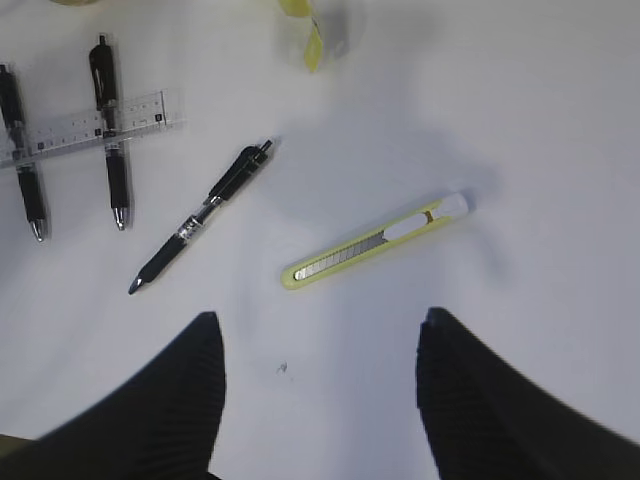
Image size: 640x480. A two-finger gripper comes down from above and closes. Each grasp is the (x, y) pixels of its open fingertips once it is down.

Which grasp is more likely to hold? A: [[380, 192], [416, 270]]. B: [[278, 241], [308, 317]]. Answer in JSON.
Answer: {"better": "A", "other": "off_balance"}

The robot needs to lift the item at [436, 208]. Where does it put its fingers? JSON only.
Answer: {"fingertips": [[363, 201], [398, 279]]}

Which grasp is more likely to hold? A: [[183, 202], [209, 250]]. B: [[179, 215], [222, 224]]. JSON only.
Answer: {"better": "A", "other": "slips"}

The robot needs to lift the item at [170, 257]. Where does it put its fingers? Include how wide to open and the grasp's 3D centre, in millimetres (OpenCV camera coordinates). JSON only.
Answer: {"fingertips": [[185, 203], [216, 236]], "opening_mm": 34, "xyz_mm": [-85, 0, 344]}

